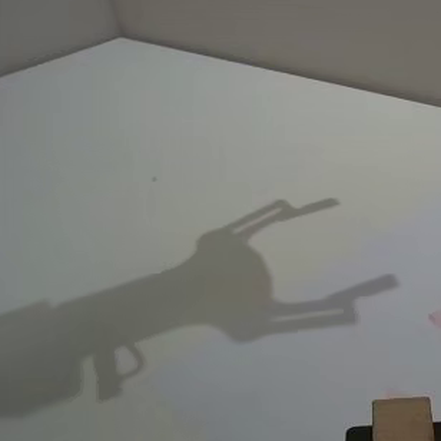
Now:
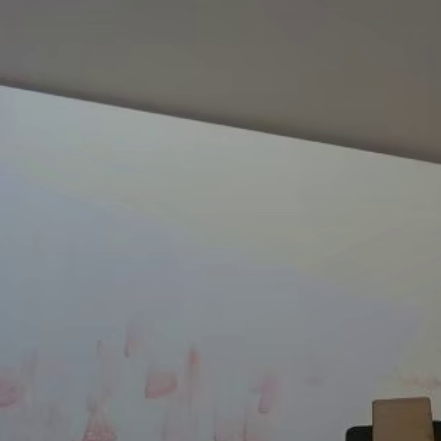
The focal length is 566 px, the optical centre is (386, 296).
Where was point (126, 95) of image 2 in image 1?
out of view
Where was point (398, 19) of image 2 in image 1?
out of view
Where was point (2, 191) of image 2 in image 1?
out of view
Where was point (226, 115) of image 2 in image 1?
out of view
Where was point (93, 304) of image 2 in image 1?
out of view
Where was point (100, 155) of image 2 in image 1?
out of view
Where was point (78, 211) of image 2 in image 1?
out of view
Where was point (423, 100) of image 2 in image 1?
out of view
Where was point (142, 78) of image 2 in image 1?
out of view
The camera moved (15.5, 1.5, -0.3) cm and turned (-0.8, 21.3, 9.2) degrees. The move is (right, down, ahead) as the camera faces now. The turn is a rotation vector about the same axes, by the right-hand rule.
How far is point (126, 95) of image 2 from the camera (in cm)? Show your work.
Match in image 1: out of view, so can't triangulate
Estimated depth ≈ 42.4 cm
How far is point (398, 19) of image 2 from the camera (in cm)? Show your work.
Match in image 1: out of view, so can't triangulate
Estimated depth ≈ 33.6 cm
